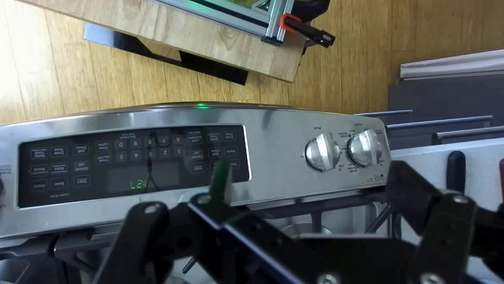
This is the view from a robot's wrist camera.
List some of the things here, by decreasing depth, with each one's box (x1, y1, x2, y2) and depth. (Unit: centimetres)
1. wooden board: [23, 0, 304, 82]; 55.6 cm
2. stainless steel stove: [0, 103, 504, 283]; 37.7 cm

